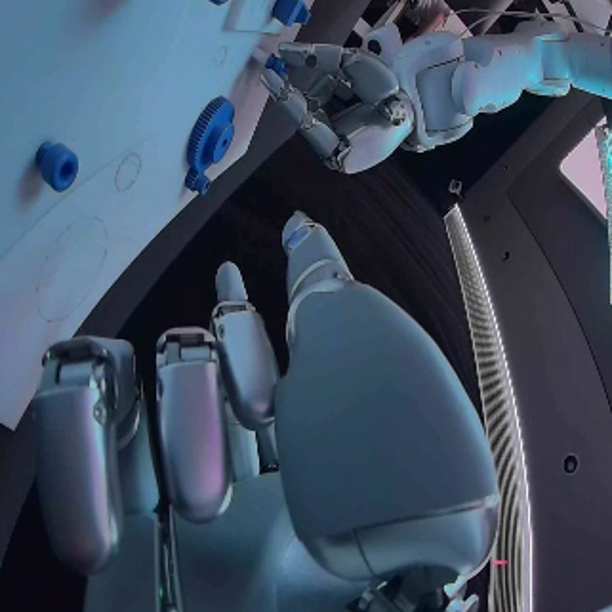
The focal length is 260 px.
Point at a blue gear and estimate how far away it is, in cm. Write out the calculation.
Pixel: (212, 134)
Edges: (187, 185), (229, 101)
Span in pixels = sqrt((229 - 187)^2 + (185 - 101)^2) = 94 px
Actual span: about 7.4 cm
Depth = focal length * actual span / span in pixels = 260 * 7.4 / 94 = 20.5 cm
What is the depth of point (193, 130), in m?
0.18
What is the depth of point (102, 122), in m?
0.09
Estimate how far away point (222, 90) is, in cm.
18.7
